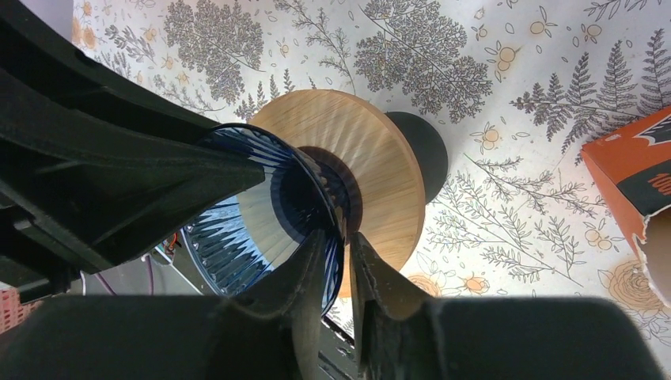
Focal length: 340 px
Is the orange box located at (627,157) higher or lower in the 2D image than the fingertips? The orange box located at (627,157) is higher in the 2D image.
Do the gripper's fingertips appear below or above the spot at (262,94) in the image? In the image, the gripper's fingertips are below the spot at (262,94).
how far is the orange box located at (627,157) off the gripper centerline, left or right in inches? Maybe 6.0 in to the right.
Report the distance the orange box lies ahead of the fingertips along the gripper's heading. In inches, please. 1.9 in.
